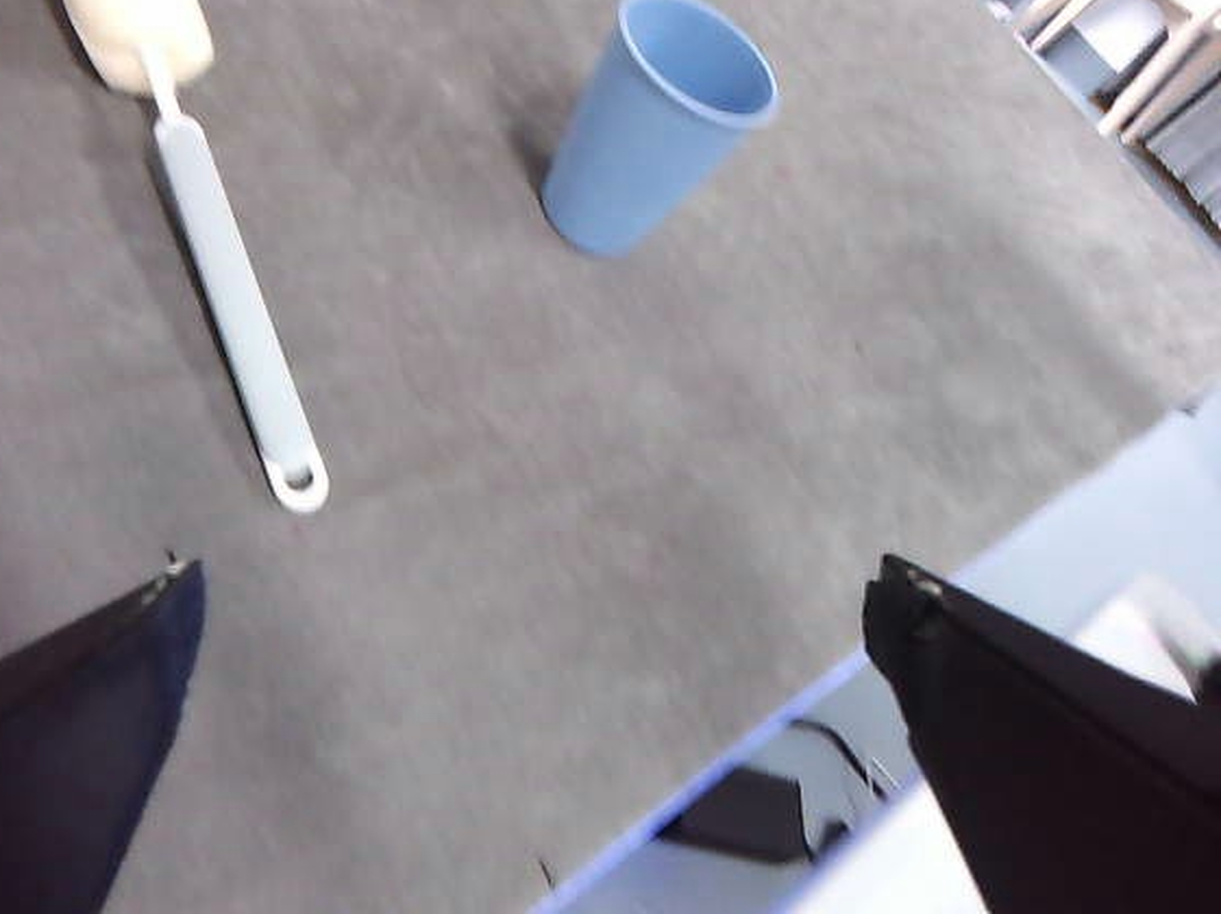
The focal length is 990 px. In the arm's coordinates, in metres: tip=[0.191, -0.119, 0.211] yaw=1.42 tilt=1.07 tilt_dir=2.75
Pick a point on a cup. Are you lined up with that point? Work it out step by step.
Cup: at (619, 162)
Where the gripper would land if lowered vertically: (247, 896)
Offset right in the picture: about 0.104 m
Offset up in the picture: about 0.304 m
Picture right, in the arm's axes = (cos(yaw), sin(yaw)) = (cos(1.42), sin(1.42)) = (0.150, 0.989)
Picture up, in the arm's axes = (-sin(yaw), cos(yaw)) = (-0.989, 0.150)
Move = offset right * picture right + offset up * picture up = 0.104 * (0.150, 0.989) + 0.304 * (-0.989, 0.150) = (-0.285, 0.148) m
Goal = tip + move = (0.191, -0.119) + (-0.285, 0.148) = (-0.094, 0.029) m
Length of the move = sqrt((-0.285)^2 + 0.148^2) = 0.321 m
Lined up (within 0.02 m)? 0.321 >= 0.02, so no
